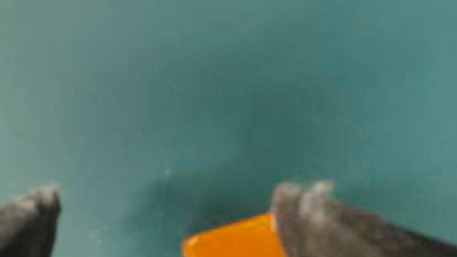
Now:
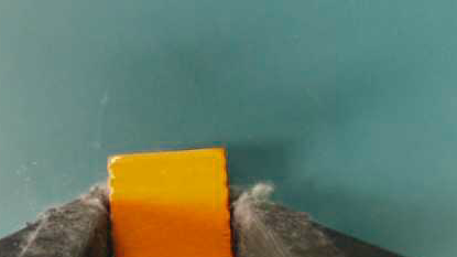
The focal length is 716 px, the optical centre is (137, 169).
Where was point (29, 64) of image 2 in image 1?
[106, 117]
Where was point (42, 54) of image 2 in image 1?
[118, 108]
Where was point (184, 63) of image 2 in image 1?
[247, 119]
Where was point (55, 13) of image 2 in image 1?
[131, 72]
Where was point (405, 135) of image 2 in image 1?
[450, 189]
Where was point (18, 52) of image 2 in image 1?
[96, 106]
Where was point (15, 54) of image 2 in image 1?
[94, 108]
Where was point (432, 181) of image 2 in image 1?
out of view
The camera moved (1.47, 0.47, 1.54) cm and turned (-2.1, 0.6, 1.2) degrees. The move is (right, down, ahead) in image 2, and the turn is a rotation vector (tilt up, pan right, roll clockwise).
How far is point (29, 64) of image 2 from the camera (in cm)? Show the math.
Same point in image 1: (106, 117)
Lens distortion: small
With the camera's turn undone = (106, 117) rotated by (2.1, -0.6, -1.2) degrees = (97, 91)
Disparity in x = 97 - 29 = 68 px
Pixels from centre = 97 - 137 = -40 px
Depth = (focal length * move right - pixels from centre * move ahead) / disparity = (716 * 1.47 - (-40) * 1.54) / 68 = (1052.52 - (-61.6)) / 68 = 1114.12 / 68 = 16.4 cm
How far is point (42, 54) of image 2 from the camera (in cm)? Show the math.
Same point in image 1: (118, 108)
Lens distortion: small
With the camera's turn undone = (118, 108) rotated by (2.1, -0.6, -1.2) degrees = (109, 82)
Disparity in x = 109 - 42 = 67 px
Pixels from centre = 109 - 137 = -28 px
Depth = (focal length * move right - pixels from centre * move ahead) / disparity = (716 * 1.47 - (-28) * 1.54) / 67 = (1052.52 - (-43.12)) / 67 = 1095.64 / 67 = 16.4 cm
